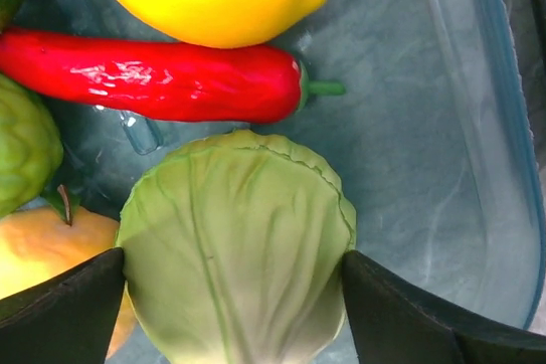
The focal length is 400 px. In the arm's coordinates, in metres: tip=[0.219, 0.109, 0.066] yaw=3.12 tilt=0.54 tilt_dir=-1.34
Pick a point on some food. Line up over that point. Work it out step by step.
Food: pixel (235, 235)
Where the gripper would land: (230, 260)
Gap right in the picture ≈ 0.006 m
Gap up in the picture ≈ 0.018 m
Picture right, in the arm's axes = (cos(yaw), sin(yaw)) = (cos(3.12), sin(3.12)) = (-1.000, 0.022)
Picture up, in the arm's axes = (-sin(yaw), cos(yaw)) = (-0.022, -1.000)
Move = gap right * picture right + gap up * picture up = 0.006 * (-1.000, 0.022) + 0.018 * (-0.022, -1.000) = (-0.006, -0.018) m
Target = tip + move = (0.219, 0.109) + (-0.006, -0.018) = (0.213, 0.091) m
Distance to move = sqrt((-0.006)^2 + (-0.018)^2) = 0.019 m
Already lined up (within 0.02 m)? 0.019 < 0.02, so yes
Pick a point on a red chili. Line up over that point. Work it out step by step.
Red chili: pixel (169, 81)
Where the gripper would land: (230, 260)
Gap right in the picture ≈ -0.026 m
Gap up in the picture ≈ 0.063 m
Picture right, in the arm's axes = (cos(yaw), sin(yaw)) = (cos(3.12), sin(3.12)) = (-1.000, 0.022)
Picture up, in the arm's axes = (-sin(yaw), cos(yaw)) = (-0.022, -1.000)
Move = gap right * picture right + gap up * picture up = -0.026 * (-1.000, 0.022) + 0.063 * (-0.022, -1.000) = (0.025, -0.064) m
Target = tip + move = (0.219, 0.109) + (0.025, -0.064) = (0.244, 0.045) m
Distance to move = sqrt(0.025^2 + (-0.064)^2) = 0.069 m
Already lined up (within 0.02 m)? 0.069 >= 0.02, so no
